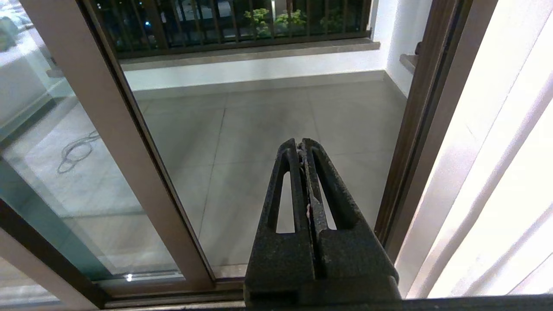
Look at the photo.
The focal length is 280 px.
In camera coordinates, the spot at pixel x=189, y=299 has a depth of 39 inches.
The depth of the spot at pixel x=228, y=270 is 42 inches.
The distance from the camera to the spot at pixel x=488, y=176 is 14 inches.
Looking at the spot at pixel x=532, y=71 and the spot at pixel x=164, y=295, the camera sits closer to the spot at pixel x=532, y=71.
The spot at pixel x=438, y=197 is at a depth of 18 inches.
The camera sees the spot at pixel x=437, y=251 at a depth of 20 inches.
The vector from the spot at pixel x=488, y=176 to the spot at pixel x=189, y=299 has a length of 39 inches.
